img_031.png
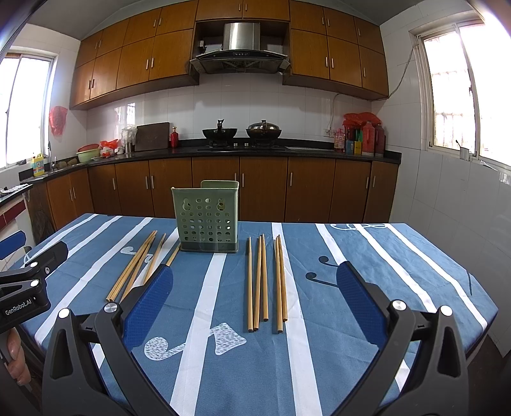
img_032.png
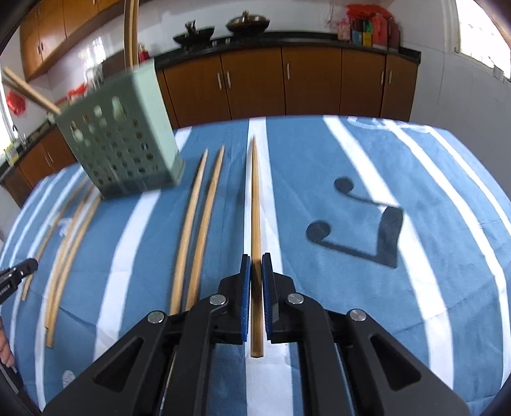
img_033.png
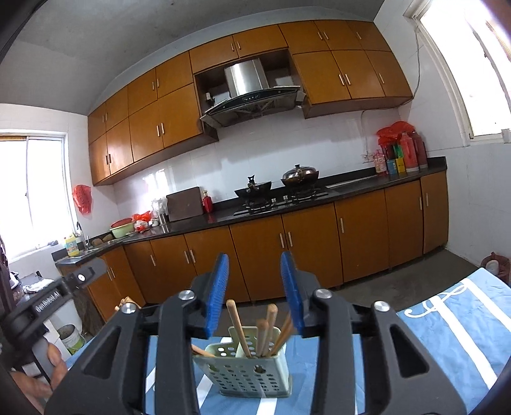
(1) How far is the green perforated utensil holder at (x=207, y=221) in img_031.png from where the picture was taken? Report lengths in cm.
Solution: 39.5 centimetres or so.
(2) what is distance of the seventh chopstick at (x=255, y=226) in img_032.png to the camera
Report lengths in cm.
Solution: The seventh chopstick at (x=255, y=226) in img_032.png sits about 15.2 centimetres away.
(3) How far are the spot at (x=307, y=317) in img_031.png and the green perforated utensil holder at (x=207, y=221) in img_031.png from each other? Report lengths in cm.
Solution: Around 26.2 centimetres, point to point.
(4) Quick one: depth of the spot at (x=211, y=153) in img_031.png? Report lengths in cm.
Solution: It's roughly 146.6 centimetres from the lens.
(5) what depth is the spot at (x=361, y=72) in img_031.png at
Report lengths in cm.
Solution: It's roughly 143.3 centimetres from the lens.
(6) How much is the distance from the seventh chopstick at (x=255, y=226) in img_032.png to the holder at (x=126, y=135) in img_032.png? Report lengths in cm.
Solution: Just about 16.2 centimetres.
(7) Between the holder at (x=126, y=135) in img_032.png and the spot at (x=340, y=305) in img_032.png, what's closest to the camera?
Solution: That's the spot at (x=340, y=305) in img_032.png.
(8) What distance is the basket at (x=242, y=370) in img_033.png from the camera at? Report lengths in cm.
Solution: I'd say 20.9 centimetres.
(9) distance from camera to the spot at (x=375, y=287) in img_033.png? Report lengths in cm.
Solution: Depth: 124.7 centimetres.
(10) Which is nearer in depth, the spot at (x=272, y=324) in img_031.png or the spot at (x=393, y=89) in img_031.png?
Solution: The spot at (x=272, y=324) in img_031.png.
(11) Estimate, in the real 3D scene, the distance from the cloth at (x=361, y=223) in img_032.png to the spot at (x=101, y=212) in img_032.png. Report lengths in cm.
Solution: They're about 30.7 centimetres apart.
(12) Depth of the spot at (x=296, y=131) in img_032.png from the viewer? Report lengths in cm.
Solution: Maybe 29.1 centimetres.
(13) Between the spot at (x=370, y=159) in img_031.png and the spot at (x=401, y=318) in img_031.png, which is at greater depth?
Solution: The spot at (x=370, y=159) in img_031.png sits farther back.
